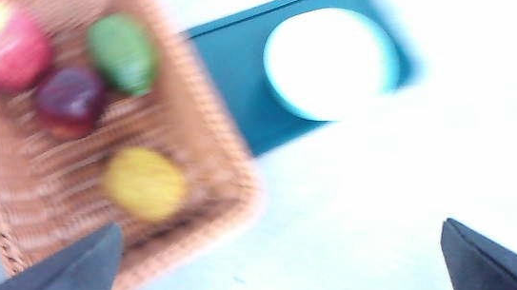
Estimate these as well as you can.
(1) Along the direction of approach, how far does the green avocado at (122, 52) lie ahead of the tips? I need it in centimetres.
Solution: Approximately 27.4 cm.
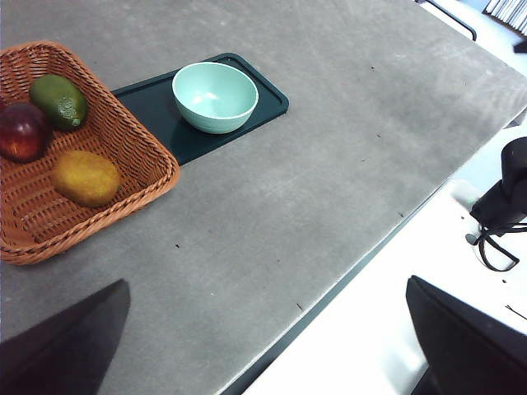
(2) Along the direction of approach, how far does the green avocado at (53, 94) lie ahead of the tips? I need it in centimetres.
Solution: Approximately 35.9 cm.
